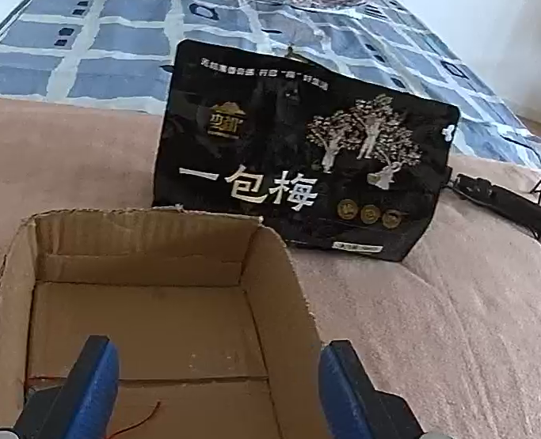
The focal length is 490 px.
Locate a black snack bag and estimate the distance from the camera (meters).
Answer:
(301,154), 0.378 meters

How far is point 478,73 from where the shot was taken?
5.832 feet

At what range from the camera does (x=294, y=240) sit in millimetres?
406

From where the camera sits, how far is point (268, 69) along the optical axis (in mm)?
347

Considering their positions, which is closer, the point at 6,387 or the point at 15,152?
the point at 6,387

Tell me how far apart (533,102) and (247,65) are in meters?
2.000

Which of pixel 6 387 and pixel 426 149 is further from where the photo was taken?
pixel 426 149

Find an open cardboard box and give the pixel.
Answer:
[12,304]

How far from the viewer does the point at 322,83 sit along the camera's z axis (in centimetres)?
35.4

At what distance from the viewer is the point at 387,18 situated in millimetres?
1247

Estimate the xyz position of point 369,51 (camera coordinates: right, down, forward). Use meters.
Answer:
(0.208, -0.343, 0.945)

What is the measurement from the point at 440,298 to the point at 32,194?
36.5 centimetres

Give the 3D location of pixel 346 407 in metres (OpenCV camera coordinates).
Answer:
(0.016, 0.038, 0.092)

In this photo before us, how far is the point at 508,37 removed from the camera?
1682mm

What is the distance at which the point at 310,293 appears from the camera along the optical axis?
1.252ft

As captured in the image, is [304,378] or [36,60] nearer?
[304,378]

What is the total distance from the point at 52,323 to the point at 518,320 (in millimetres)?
405

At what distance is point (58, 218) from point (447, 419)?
0.305 meters

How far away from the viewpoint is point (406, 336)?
0.372m
